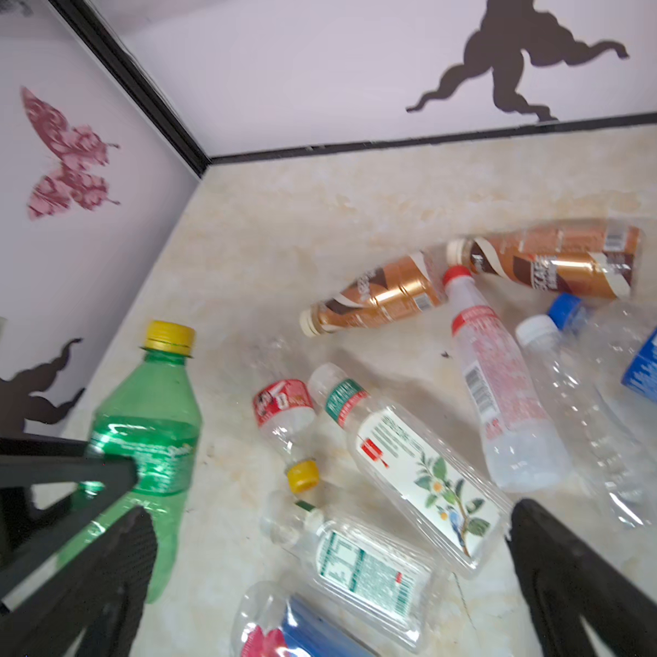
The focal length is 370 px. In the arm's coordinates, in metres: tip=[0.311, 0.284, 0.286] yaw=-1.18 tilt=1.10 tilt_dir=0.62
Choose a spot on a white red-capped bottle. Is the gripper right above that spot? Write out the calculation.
White red-capped bottle: at (526, 457)
Where the gripper would land: (451, 552)
Error right in the image ≈ 0.063 m
Error up in the image ≈ 0.053 m
Image right, in the arm's axes = (cos(yaw), sin(yaw)) = (cos(-1.18), sin(-1.18)) = (0.381, -0.925)
Image up, in the arm's axes = (-sin(yaw), cos(yaw)) = (0.925, 0.381)
Move = error right × image right + error up × image up = 0.063 × (0.381, -0.925) + 0.053 × (0.925, 0.381) = (0.073, -0.038) m
Goal = tip + move = (0.311, 0.284) + (0.073, -0.038) = (0.384, 0.246) m
Length of the move = √(0.073² + (-0.038)²) = 0.082 m
Lined up (within 0.02 m)? 0.082 ≥ 0.02, so no
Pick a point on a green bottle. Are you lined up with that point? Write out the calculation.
Green bottle: at (147, 420)
Where the gripper would land: (451, 552)
Error right in the image ≈ -0.145 m
Error up in the image ≈ 0.063 m
Image right, in the arm's axes = (cos(yaw), sin(yaw)) = (cos(-1.18), sin(-1.18)) = (0.381, -0.925)
Image up, in the arm's axes = (-sin(yaw), cos(yaw)) = (0.925, 0.381)
Move = error right × image right + error up × image up = -0.145 × (0.381, -0.925) + 0.063 × (0.925, 0.381) = (0.003, 0.158) m
Goal = tip + move = (0.311, 0.284) + (0.003, 0.158) = (0.314, 0.442) m
Length of the move = √(0.003² + 0.158²) = 0.158 m
Lined up (within 0.02 m)? 0.158 ≥ 0.02, so no
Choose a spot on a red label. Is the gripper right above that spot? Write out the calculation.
Red label: at (286, 393)
Where the gripper would land: (451, 552)
Error right in the image ≈ -0.138 m
Error up in the image ≈ 0.133 m
Image right, in the arm's axes = (cos(yaw), sin(yaw)) = (cos(-1.18), sin(-1.18)) = (0.381, -0.925)
Image up, in the arm's axes = (-sin(yaw), cos(yaw)) = (0.925, 0.381)
Move = error right × image right + error up × image up = -0.138 × (0.381, -0.925) + 0.133 × (0.925, 0.381) = (0.070, 0.178) m
Goal = tip + move = (0.311, 0.284) + (0.070, 0.178) = (0.381, 0.462) m
Length of the move = √(0.070² + 0.178²) = 0.191 m
Lined up (within 0.02 m)? 0.191 ≥ 0.02, so no
